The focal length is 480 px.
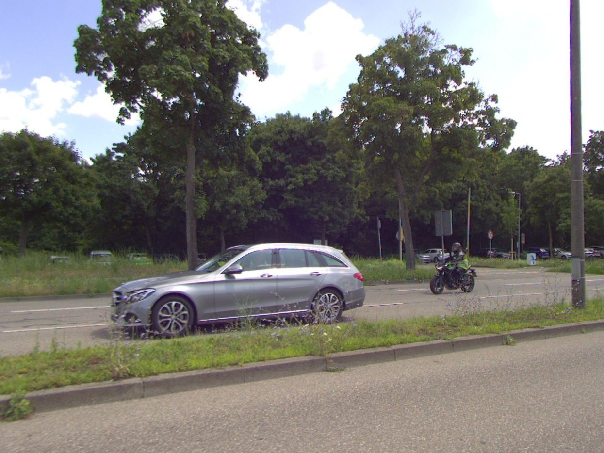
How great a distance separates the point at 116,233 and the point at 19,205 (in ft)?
57.5

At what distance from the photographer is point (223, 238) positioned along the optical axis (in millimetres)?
45527

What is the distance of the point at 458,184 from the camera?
53350mm

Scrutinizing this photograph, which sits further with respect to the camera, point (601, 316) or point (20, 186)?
point (20, 186)

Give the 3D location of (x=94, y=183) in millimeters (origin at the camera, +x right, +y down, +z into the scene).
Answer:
(-17055, -3374, 39552)

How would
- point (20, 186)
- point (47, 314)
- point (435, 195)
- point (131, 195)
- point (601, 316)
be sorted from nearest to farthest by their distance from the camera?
point (601, 316), point (47, 314), point (20, 186), point (131, 195), point (435, 195)

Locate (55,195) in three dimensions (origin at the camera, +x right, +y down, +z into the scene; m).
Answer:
(-16.27, -1.94, 31.69)

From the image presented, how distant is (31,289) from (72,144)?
2300 centimetres

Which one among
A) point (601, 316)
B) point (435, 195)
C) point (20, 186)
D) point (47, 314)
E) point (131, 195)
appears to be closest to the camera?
point (601, 316)

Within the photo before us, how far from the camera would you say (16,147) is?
30.4 m

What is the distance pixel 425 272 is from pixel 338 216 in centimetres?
2030

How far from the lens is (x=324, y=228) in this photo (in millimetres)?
49365

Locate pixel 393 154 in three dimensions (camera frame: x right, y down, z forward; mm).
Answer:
(4102, -3090, 21415)

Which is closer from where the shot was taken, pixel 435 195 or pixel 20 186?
pixel 20 186

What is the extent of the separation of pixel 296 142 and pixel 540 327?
38.1 metres

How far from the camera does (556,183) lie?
4496 cm

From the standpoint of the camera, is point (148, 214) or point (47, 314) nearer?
point (47, 314)

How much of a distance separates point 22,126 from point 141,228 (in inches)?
511

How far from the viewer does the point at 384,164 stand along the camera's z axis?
73.8ft

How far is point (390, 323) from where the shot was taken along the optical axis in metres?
6.74

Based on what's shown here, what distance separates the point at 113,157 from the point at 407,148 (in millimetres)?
28416

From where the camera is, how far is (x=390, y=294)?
9.54 m

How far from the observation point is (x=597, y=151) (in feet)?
167
